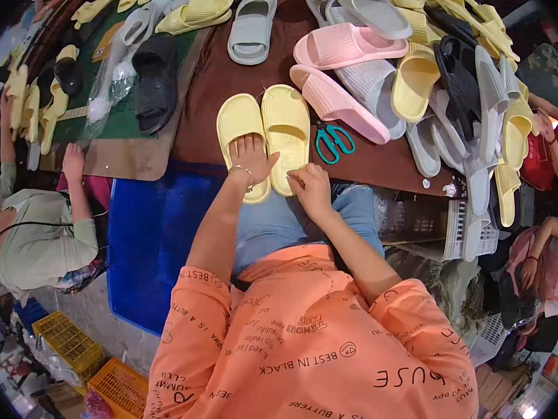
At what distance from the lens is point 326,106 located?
380 millimetres

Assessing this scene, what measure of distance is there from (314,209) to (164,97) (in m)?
0.439

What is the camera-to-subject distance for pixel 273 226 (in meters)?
0.468

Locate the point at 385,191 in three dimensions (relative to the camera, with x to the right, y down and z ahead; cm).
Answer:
(50.0, -8.6, 92.6)

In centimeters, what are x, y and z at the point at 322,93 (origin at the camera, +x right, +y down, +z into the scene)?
(8.4, -22.6, 37.2)

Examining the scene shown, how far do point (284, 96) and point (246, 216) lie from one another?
28.2 cm

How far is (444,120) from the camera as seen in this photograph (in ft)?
1.227

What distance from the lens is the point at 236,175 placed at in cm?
37.0

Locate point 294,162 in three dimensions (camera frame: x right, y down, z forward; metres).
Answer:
(0.034, -0.104, 0.465)

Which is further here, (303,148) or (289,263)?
(303,148)

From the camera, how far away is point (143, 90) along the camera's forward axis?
401mm

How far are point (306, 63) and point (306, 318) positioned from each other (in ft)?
1.512

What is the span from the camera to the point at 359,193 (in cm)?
55.5

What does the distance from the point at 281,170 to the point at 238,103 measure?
7.09 inches

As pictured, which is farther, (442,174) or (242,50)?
(442,174)

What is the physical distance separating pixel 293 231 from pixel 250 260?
12.0cm

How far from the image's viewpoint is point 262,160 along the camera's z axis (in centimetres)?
42.8

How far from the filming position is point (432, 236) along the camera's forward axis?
3.164ft

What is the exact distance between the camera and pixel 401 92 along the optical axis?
1.200 ft

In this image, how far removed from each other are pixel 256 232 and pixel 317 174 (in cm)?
17.6
